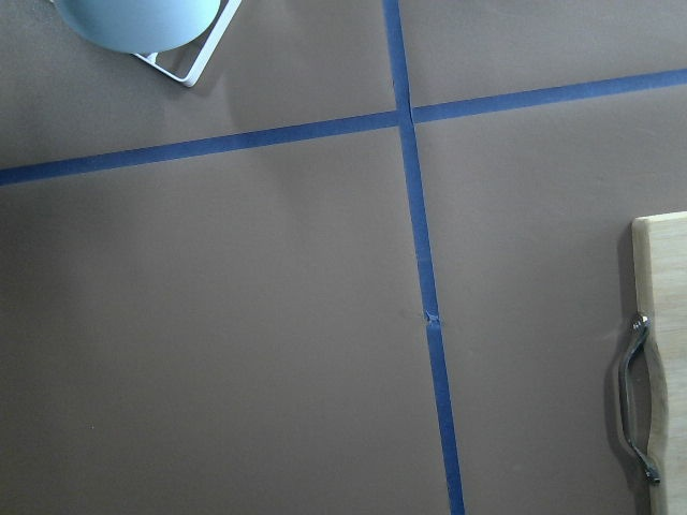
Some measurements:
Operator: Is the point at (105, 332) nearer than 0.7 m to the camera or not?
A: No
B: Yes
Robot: B
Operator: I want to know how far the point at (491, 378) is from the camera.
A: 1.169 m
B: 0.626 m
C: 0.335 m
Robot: C
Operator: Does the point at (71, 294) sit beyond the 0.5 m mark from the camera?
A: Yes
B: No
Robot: B
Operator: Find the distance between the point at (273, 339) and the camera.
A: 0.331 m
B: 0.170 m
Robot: A
